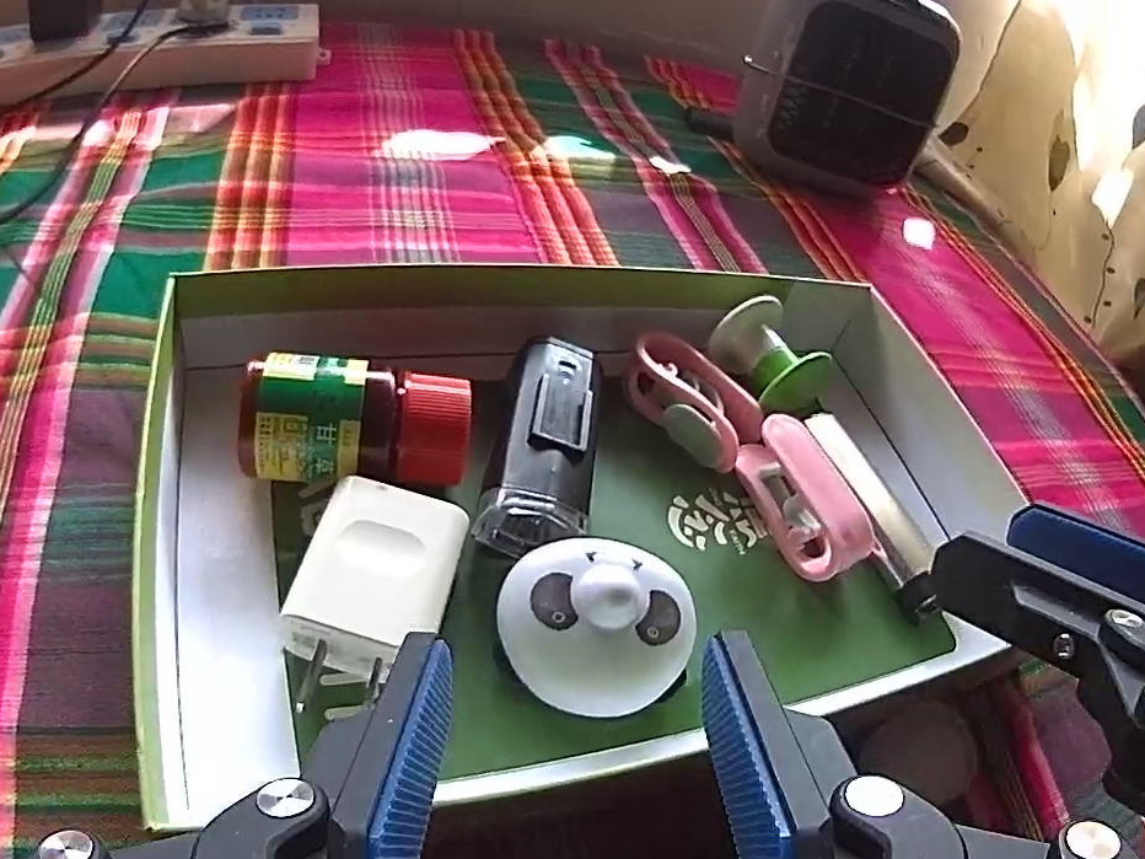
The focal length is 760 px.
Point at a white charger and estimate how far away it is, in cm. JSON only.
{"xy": [377, 567], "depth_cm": 15.6}
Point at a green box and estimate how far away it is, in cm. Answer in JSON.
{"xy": [214, 533], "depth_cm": 17.2}
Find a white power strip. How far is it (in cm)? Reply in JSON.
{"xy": [268, 57], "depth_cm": 33.7}
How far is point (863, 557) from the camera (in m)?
0.20
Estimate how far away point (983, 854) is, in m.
0.07
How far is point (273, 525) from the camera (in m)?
0.18
